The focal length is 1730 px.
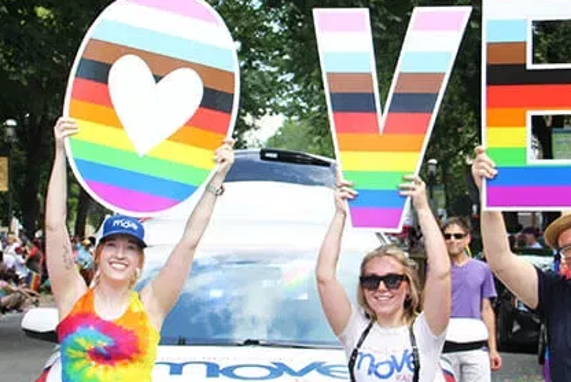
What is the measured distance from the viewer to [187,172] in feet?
21.1

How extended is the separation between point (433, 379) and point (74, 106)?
1.69 m

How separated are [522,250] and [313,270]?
69.7 feet

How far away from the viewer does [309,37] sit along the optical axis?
28298 mm

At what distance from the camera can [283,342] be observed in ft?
26.0

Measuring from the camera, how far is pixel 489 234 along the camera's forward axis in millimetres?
6018

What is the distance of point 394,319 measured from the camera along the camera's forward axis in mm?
6098

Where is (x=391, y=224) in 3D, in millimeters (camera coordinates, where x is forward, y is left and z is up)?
(6372, -389, -123)

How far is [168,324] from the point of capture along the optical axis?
8108 millimetres

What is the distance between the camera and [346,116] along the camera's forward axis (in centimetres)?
652

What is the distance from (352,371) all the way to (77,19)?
21747 millimetres

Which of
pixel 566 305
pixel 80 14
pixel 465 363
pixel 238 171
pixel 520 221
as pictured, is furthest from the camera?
pixel 520 221

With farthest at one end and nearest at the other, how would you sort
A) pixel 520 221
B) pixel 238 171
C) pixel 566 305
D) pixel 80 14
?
pixel 520 221
pixel 80 14
pixel 238 171
pixel 566 305

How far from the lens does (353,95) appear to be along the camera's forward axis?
6560 millimetres

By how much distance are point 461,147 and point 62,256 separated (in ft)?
163

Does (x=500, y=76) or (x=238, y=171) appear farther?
(x=238, y=171)

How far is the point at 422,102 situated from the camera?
6.55 meters

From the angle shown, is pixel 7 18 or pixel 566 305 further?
pixel 7 18

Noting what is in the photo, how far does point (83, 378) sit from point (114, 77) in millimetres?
1238

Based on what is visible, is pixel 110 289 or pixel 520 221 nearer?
pixel 110 289

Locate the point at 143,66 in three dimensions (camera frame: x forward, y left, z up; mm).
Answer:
(6530, 537, 470)

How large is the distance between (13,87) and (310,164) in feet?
44.0

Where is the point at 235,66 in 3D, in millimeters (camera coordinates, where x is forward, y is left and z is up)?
(6472, 187, 464)
